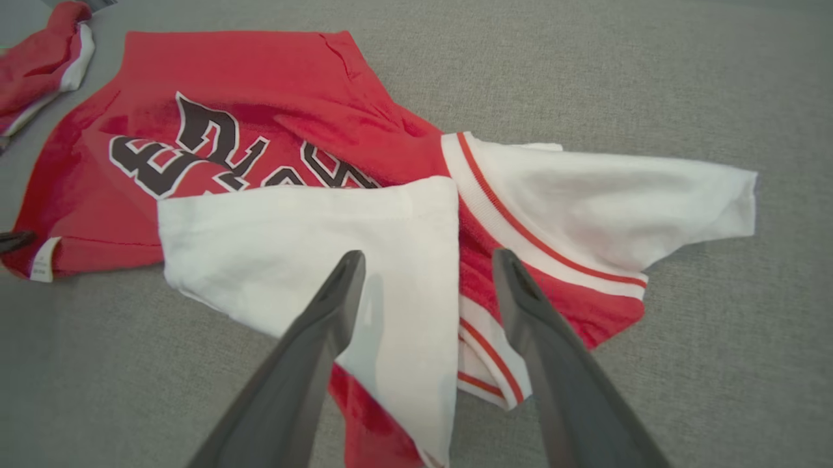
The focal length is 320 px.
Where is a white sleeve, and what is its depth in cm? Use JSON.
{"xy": [617, 207], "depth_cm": 14.1}
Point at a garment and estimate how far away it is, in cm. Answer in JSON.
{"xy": [256, 242], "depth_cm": 13.6}
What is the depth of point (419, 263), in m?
0.128
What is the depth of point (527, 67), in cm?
23.1
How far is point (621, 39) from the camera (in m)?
0.235
